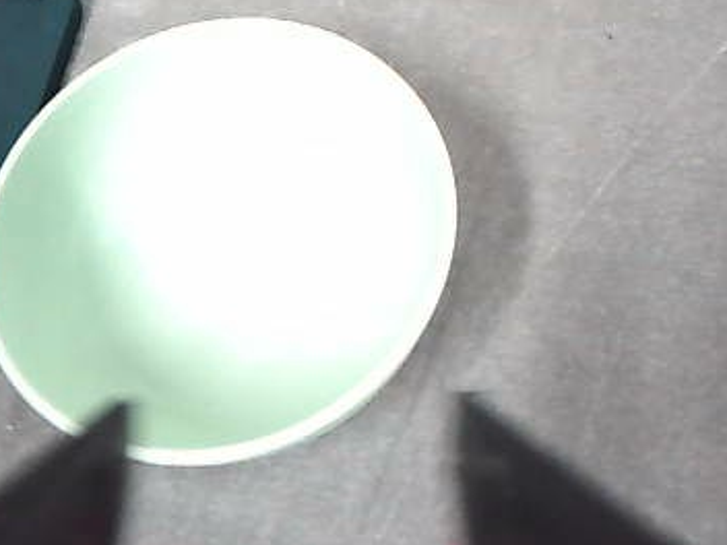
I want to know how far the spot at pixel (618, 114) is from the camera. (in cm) 31.6
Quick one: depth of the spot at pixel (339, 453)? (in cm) 28.2
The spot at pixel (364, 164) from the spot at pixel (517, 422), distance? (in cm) 9.4
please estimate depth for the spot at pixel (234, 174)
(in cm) 32.5
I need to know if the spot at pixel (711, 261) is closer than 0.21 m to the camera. no
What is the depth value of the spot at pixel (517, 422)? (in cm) 28.0
